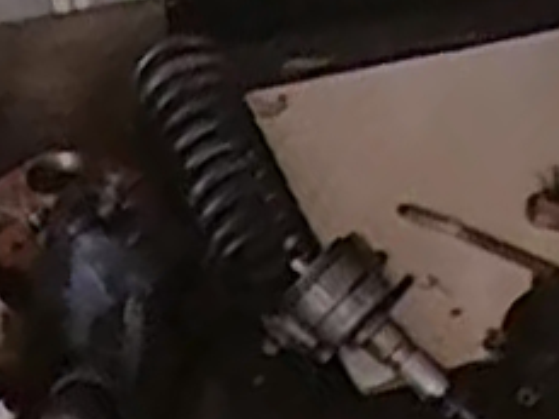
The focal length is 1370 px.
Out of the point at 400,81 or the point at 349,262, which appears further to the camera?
the point at 400,81

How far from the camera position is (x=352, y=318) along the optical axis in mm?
903

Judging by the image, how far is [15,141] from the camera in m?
1.220

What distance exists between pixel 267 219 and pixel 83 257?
15.8cm

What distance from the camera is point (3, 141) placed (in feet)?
3.988

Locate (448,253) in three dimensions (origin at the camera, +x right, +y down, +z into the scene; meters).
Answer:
(0.130, 0.033, 1.046)

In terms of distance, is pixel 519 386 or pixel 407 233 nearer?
pixel 519 386

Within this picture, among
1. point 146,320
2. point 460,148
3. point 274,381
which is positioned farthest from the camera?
point 460,148

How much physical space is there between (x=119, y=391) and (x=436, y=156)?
1.447 ft

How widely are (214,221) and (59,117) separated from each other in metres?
0.277

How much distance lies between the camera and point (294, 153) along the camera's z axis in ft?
3.832

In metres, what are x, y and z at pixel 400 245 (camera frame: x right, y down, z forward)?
(0.094, 0.028, 1.061)

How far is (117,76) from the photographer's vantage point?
1.229 metres

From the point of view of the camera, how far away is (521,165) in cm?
119.1

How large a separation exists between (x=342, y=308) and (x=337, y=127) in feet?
1.063

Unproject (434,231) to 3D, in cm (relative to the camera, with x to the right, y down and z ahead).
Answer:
(11.9, 1.7, 105.3)

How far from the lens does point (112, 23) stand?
1.222 m

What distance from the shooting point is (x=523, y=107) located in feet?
3.999

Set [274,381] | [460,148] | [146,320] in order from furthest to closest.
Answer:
[460,148]
[274,381]
[146,320]

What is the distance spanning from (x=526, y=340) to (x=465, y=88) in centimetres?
35.6

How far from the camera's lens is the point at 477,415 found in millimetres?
934

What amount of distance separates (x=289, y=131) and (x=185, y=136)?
15.6 centimetres

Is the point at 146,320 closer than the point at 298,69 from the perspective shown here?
Yes
